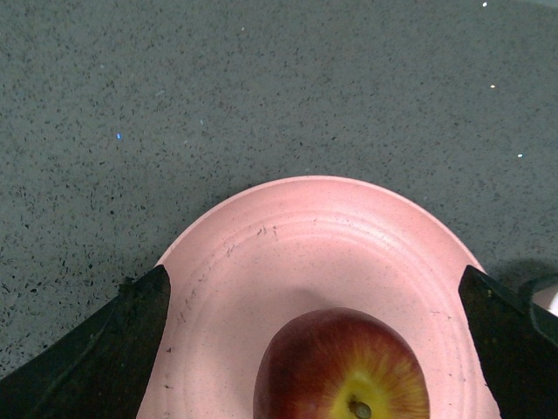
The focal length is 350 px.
Prompt: Depth to the point at column 159, row 299, please.
Response: ~92 millimetres

Prompt: camera to the point at column 301, row 68 distance pls
Response: ~283 millimetres

Prompt: How far away from the viewer does the point at column 36, row 376 sit?
Response: ~61 millimetres

Prompt: Which one is closer up, the point at column 466, row 63 or the point at column 432, row 374?
Response: the point at column 432, row 374

Prompt: Please report the distance between the lens and the point at column 289, row 263.
Response: ~218 millimetres

Prompt: Quick one: depth of the point at column 418, row 201?
Response: ~260 millimetres

